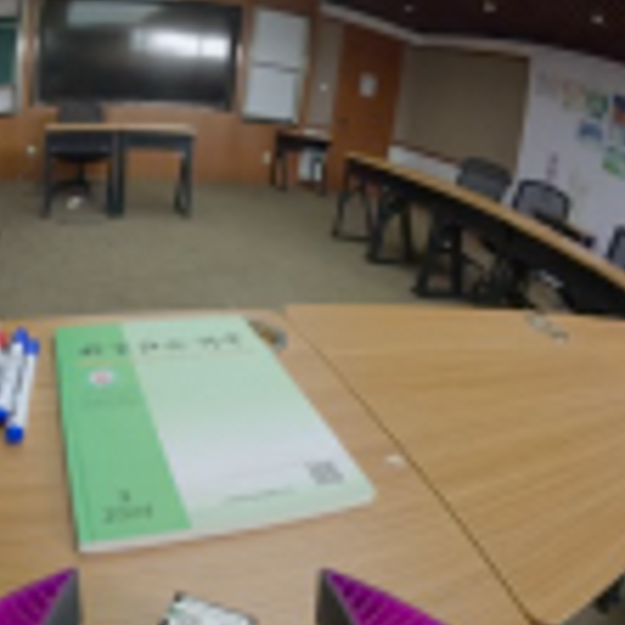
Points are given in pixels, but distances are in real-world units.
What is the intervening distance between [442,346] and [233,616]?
48.9cm

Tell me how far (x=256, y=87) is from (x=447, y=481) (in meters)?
6.109

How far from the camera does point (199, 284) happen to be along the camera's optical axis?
2.714 meters

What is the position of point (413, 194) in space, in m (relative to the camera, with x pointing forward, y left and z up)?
(3.365, -0.734, 0.838)

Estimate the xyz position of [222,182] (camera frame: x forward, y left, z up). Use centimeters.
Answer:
(592.3, 104.9, 162.8)

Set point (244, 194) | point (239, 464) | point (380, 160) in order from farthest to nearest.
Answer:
point (244, 194) → point (380, 160) → point (239, 464)

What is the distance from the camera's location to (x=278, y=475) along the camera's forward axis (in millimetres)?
335

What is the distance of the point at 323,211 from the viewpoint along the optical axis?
17.668 ft

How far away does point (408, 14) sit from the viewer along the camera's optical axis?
5293mm

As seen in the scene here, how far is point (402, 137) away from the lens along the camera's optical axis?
6953 millimetres

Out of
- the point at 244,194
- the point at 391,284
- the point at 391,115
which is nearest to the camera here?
the point at 391,284

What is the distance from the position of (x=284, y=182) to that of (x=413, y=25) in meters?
3.013

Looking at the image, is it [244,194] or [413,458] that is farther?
[244,194]

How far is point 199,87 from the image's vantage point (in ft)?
17.521

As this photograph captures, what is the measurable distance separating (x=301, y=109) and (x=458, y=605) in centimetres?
647.3

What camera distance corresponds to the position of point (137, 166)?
525.0 centimetres

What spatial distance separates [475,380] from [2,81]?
5.661 m

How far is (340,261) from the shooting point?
12.038 ft

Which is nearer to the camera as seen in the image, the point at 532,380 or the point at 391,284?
the point at 532,380

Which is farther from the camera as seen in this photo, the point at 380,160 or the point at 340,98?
the point at 340,98

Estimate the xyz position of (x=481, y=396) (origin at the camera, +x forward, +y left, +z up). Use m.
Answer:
(0.535, -0.196, -0.088)

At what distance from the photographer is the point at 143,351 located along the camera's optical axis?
0.446m

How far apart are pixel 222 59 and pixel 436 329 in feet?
18.630
